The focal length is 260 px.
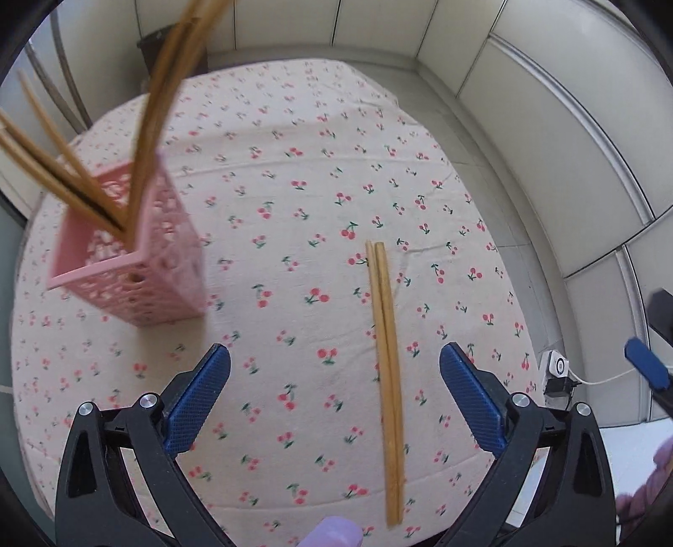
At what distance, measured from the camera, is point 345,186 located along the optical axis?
240 mm

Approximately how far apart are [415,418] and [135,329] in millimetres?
234

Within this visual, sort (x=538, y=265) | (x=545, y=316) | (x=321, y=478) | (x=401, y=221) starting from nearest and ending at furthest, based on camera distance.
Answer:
(x=321, y=478), (x=401, y=221), (x=545, y=316), (x=538, y=265)

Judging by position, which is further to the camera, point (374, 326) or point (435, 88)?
point (435, 88)

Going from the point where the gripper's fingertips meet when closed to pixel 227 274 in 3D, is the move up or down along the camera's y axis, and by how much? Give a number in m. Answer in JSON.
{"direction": "up", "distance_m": 0.035}

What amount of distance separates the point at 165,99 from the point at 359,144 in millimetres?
219

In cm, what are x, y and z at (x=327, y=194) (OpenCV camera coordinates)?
(-0.8, -7.4, 23.4)

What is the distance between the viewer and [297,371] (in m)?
0.173

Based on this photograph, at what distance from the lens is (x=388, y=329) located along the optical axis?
0.189 meters

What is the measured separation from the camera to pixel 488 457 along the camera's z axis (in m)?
0.160

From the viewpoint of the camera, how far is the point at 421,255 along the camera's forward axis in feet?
0.734

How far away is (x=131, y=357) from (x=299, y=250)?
169mm

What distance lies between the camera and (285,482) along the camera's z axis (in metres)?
0.139

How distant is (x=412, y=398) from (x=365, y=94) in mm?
377

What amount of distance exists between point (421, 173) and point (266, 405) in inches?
10.71

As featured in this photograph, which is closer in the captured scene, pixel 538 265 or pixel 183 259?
pixel 183 259

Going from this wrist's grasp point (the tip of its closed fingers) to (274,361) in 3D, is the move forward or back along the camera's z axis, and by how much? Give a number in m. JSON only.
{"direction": "forward", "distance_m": 0.043}

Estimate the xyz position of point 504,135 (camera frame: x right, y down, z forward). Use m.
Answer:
(0.517, -0.429, 0.588)

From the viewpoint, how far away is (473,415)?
72 millimetres

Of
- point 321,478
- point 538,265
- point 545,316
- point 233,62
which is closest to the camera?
point 321,478

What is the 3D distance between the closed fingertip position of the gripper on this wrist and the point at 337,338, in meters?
0.057

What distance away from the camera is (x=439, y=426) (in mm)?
169

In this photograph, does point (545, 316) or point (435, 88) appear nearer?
point (545, 316)

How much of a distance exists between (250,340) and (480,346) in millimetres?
192

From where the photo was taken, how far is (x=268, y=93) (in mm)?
283

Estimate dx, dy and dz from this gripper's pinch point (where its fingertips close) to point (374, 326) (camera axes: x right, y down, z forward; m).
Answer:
(0.029, 0.004, 0.063)

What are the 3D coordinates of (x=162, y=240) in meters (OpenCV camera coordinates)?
(-0.090, -0.017, 0.111)
